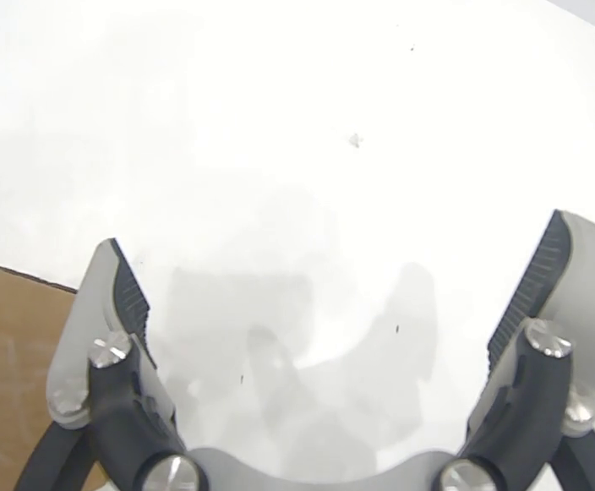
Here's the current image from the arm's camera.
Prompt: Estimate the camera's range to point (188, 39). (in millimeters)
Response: 247 millimetres.

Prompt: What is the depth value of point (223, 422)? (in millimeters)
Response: 187 millimetres.

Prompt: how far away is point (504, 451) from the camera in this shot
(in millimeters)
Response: 61 millimetres.

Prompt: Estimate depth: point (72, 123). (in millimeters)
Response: 227 millimetres.

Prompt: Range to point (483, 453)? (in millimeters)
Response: 62 millimetres.

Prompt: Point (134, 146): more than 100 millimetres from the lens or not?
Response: Yes.

